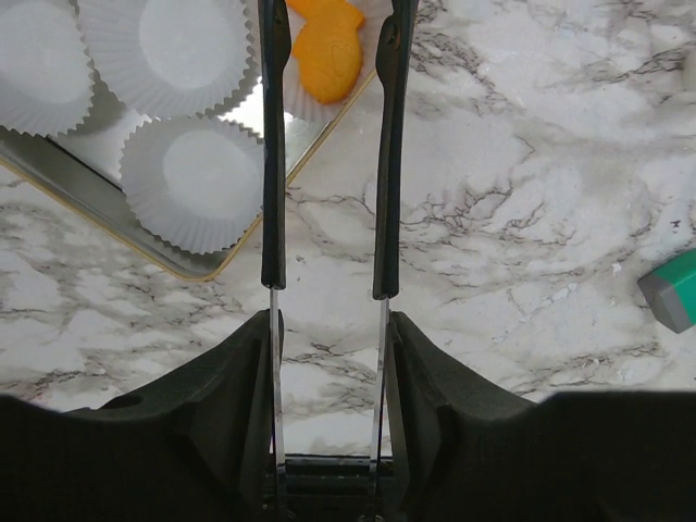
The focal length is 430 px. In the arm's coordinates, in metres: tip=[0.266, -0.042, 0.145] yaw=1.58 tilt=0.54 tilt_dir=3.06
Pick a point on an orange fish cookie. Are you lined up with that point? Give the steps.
Orange fish cookie: at (327, 51)
Where the gripper would land: (330, 227)
Offset right in the picture ≈ 0.001 m
Offset up in the picture ≈ 0.099 m
Picture right, in the arm's axes = (cos(yaw), sin(yaw)) = (cos(1.58), sin(1.58)) = (-0.009, 1.000)
Picture up, in the arm's axes = (-sin(yaw), cos(yaw)) = (-1.000, -0.009)
Move = offset right · picture right + offset up · picture up = 0.001 · (-0.009, 1.000) + 0.099 · (-1.000, -0.009) = (-0.099, 0.000) m
Goal = tip + move = (0.266, -0.042) + (-0.099, 0.000) = (0.167, -0.042) m
Distance to move = √((-0.099)² + 0.000²) = 0.099 m
Lined up (within 0.02 m)? 0.099 ≥ 0.02, so no
